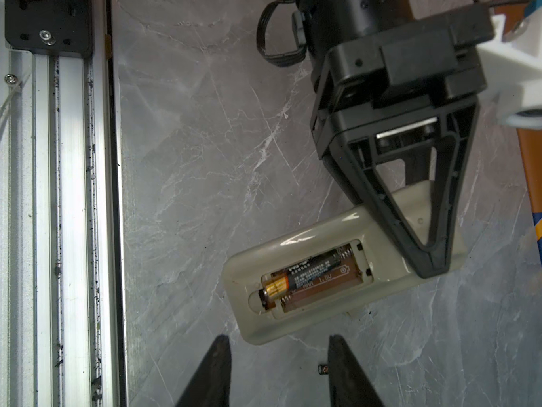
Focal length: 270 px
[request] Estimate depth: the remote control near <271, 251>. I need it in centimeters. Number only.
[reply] 14.3
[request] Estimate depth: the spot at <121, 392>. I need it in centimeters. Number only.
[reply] 27.3
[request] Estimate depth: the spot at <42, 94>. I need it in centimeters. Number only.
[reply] 28.1
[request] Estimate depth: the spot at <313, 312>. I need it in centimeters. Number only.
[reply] 14.3
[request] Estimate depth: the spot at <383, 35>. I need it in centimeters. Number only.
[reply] 9.6
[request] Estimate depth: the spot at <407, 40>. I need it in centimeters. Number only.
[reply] 9.6
